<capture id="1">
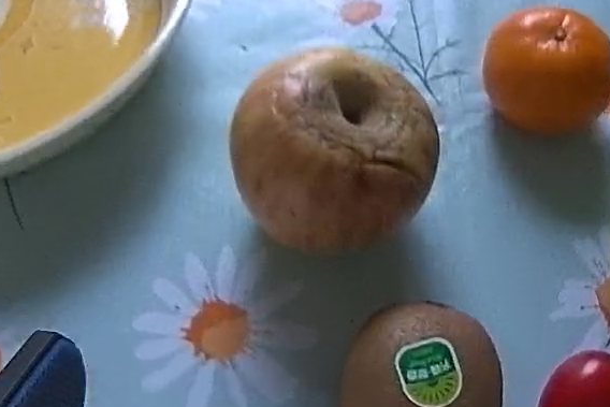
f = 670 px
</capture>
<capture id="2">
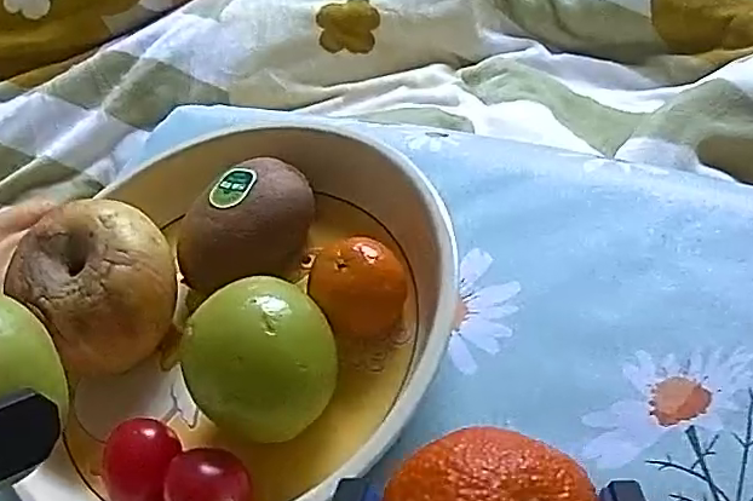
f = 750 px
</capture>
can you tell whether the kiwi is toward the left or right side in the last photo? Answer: Left.
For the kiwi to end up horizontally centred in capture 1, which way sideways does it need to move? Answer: Left.
